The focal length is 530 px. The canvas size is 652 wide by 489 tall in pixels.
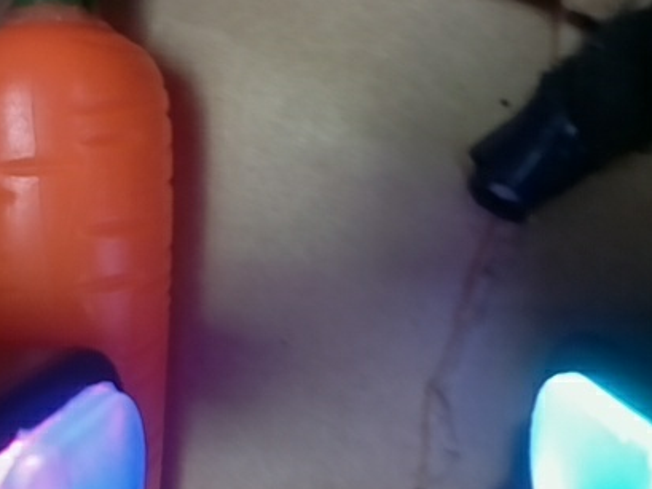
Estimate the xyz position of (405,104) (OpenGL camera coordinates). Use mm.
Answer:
(13, 22, -82)

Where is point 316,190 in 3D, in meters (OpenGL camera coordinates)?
(-0.001, 0.009, -0.084)

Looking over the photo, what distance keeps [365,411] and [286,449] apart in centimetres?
1.4

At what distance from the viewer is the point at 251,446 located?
3.40 inches

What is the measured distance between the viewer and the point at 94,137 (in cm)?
6.4

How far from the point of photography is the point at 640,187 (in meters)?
0.081

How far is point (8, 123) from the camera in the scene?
6.1cm

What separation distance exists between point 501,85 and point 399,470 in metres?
0.063

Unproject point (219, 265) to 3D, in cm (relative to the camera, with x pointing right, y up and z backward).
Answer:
(-1.7, -0.3, -8.5)

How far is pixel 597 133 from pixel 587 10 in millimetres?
23

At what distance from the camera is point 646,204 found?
0.265ft

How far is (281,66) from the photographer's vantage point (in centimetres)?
8.3

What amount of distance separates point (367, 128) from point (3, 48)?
0.170 feet

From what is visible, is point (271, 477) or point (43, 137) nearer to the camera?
point (43, 137)

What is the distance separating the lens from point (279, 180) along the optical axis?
0.275 ft

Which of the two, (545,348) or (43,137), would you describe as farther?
(545,348)

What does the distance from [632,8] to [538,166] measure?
0.029m

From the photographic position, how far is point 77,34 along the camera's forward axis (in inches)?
2.50

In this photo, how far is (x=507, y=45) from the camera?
0.080 m

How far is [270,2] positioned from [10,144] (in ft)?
0.149
